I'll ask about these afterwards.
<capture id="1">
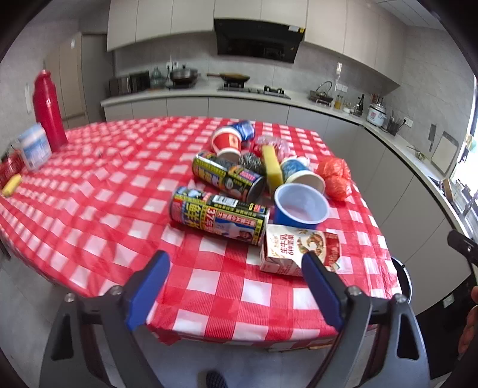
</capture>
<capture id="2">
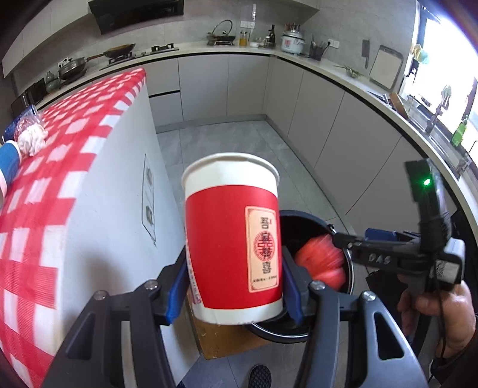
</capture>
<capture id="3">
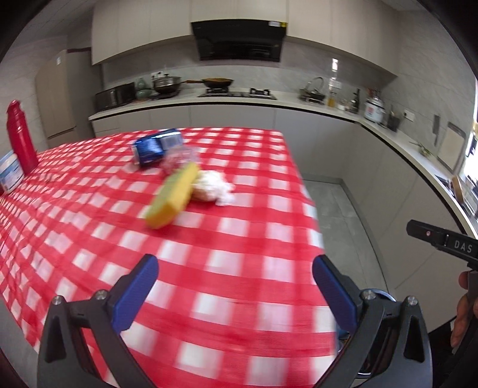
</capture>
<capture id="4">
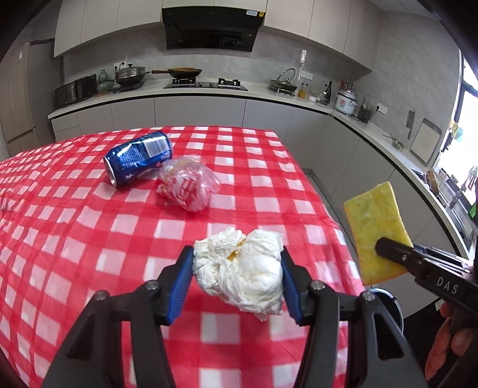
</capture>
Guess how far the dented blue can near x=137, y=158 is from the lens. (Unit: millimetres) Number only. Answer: 236
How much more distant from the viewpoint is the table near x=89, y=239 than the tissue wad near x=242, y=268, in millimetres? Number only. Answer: 86
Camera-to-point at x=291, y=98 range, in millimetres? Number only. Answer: 1503
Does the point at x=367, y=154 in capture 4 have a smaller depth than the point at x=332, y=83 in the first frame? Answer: yes
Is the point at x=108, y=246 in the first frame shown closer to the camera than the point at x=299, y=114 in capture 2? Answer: yes
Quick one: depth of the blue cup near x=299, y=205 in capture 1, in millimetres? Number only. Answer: 277
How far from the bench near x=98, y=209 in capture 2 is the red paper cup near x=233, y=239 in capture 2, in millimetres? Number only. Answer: 138
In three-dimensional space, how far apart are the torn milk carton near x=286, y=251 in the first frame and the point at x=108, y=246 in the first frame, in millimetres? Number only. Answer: 247
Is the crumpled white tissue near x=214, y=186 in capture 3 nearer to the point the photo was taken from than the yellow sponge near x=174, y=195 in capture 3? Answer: no
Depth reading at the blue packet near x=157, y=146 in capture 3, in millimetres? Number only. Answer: 347
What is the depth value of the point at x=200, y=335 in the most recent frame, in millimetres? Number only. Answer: 131
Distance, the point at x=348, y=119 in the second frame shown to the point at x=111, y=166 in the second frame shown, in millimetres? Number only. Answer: 1141
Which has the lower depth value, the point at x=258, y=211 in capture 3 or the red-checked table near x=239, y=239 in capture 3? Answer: red-checked table near x=239, y=239 in capture 3
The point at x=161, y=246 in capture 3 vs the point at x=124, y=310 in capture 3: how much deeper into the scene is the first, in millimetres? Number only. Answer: 151
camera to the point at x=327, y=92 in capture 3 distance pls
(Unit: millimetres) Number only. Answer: 1646
